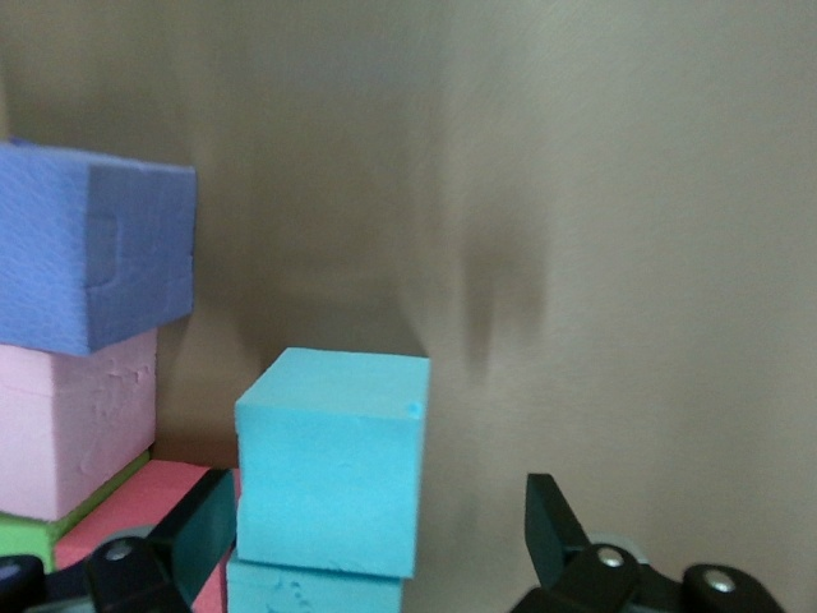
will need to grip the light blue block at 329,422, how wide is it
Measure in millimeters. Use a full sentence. The breadth of the light blue block at 329,422 is about 55 mm.
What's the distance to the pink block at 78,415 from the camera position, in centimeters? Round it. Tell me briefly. The depth of the pink block at 78,415 is 17 cm.
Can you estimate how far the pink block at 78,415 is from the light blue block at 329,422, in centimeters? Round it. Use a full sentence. The light blue block at 329,422 and the pink block at 78,415 are 9 cm apart.
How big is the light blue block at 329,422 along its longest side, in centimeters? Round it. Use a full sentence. Based on the photo, the length of the light blue block at 329,422 is estimated at 8 cm.
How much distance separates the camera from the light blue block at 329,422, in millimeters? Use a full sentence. Seen from the camera, the light blue block at 329,422 lies at a depth of 146 mm.
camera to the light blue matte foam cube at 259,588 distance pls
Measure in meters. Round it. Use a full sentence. Along the camera's viewing axis, the light blue matte foam cube at 259,588 is 0.16 m out.
